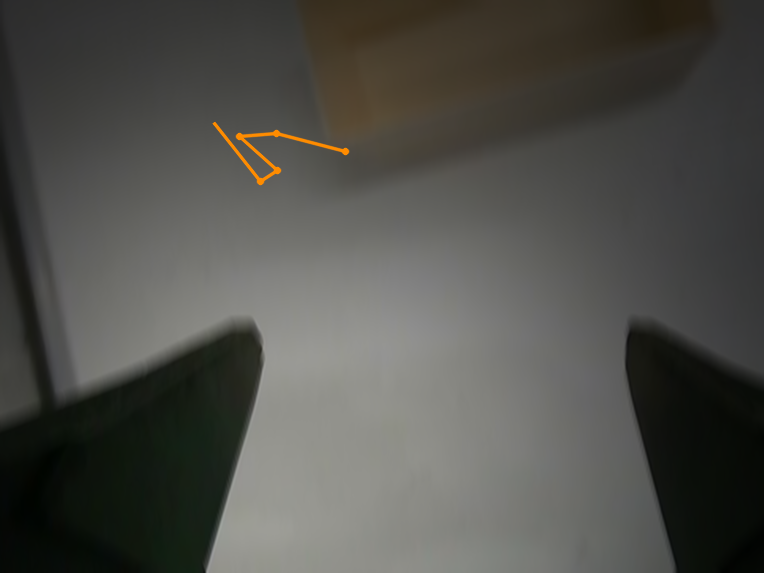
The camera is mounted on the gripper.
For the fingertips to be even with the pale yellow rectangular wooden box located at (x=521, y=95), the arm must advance 0.14 meters.
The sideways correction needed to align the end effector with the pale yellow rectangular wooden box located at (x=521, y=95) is 0.03 meters right.
